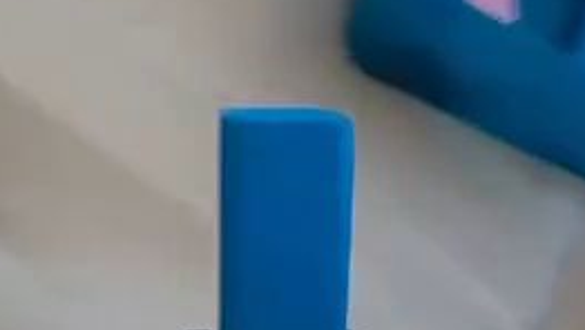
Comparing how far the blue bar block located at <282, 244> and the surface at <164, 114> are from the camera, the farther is the surface at <164, 114>.
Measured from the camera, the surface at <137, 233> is 9.3 in away.
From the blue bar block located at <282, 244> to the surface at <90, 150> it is 6.7 in.
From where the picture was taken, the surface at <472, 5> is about 10.1 in away.
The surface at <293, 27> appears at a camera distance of 11.4 in.
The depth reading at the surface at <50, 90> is 9.3 in.
